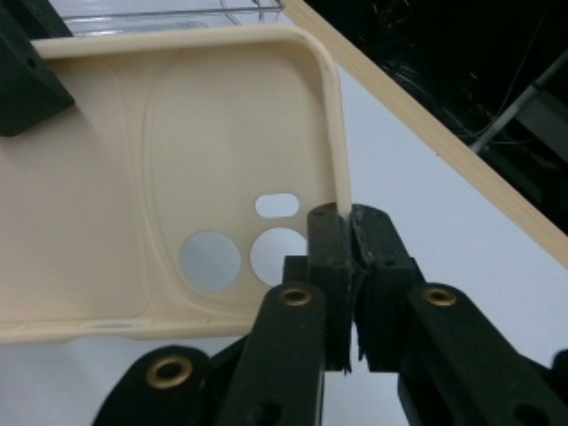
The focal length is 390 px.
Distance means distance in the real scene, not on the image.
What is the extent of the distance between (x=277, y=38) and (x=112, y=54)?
0.039 metres

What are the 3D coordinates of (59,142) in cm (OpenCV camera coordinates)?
(-5.4, -1.7, 9.8)

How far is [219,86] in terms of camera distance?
0.091 m

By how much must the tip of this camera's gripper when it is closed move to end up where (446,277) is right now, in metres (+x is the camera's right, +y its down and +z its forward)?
(0.108, 0.043, 0.176)

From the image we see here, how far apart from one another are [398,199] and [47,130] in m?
0.274

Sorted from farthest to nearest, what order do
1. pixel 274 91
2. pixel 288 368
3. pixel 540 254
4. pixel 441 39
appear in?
pixel 441 39, pixel 540 254, pixel 274 91, pixel 288 368

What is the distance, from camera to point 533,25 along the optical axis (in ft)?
4.591

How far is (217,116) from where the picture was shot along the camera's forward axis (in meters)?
0.093

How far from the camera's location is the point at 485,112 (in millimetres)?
1779

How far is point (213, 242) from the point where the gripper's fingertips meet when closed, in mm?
143

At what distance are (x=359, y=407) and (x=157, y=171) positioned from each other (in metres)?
0.177

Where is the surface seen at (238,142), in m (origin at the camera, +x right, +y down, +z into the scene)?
(-0.011, -0.017, 0.095)

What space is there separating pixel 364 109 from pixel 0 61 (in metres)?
0.338

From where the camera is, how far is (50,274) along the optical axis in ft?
0.353

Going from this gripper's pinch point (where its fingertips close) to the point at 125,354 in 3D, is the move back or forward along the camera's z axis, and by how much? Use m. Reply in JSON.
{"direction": "forward", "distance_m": 0.079}

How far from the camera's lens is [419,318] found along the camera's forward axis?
0.204 ft

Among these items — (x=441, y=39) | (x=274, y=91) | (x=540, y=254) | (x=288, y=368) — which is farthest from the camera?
(x=441, y=39)

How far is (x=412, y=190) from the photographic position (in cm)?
33.5

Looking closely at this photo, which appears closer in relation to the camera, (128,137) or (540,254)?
(128,137)

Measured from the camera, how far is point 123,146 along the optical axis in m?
0.097

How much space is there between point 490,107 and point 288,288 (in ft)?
6.526

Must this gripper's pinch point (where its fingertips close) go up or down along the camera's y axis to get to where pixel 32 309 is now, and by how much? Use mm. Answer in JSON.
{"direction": "down", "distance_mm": 20}

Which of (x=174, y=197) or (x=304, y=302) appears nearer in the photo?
(x=304, y=302)

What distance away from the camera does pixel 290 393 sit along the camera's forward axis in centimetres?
4.8

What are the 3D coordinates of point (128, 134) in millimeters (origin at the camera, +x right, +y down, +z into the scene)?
(-37, -19, 96)

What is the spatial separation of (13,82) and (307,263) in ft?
0.267
